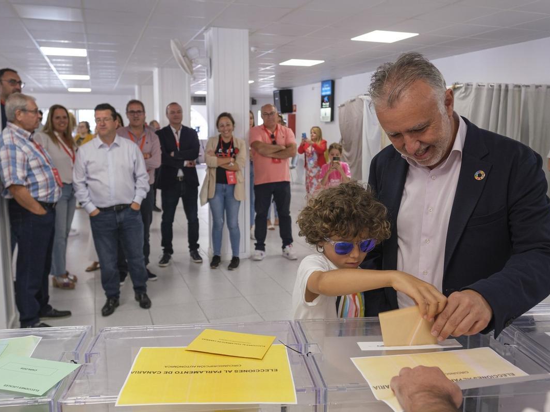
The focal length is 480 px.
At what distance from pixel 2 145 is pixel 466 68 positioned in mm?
7093

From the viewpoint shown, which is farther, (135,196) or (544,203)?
(135,196)

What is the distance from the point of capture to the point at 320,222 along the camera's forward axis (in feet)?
4.85

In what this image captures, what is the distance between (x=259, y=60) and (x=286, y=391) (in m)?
8.64

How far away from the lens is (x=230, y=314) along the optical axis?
159 inches

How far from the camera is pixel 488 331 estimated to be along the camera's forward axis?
1130 mm

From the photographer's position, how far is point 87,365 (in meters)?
1.05

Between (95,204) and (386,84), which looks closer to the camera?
(386,84)

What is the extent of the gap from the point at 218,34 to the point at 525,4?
3.33 meters

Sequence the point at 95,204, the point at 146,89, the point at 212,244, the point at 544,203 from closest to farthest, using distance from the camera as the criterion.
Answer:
the point at 544,203 → the point at 95,204 → the point at 212,244 → the point at 146,89

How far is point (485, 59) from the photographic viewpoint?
24.3 feet

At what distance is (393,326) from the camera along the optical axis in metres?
1.10

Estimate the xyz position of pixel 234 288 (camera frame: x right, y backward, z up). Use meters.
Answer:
(-0.39, -4.70, -0.81)

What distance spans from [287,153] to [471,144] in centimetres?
426

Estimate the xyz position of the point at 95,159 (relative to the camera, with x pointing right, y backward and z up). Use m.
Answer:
(-1.41, -3.78, 0.36)

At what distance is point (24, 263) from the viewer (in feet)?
11.3

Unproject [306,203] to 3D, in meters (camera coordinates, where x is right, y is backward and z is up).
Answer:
(0.11, -1.61, 0.01)

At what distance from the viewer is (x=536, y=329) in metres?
1.24

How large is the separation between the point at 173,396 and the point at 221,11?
189 inches

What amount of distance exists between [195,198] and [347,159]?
9.11 ft

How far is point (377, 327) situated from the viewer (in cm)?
125

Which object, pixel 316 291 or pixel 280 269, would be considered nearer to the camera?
pixel 316 291

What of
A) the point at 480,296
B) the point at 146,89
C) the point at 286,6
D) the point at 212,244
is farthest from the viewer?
the point at 146,89
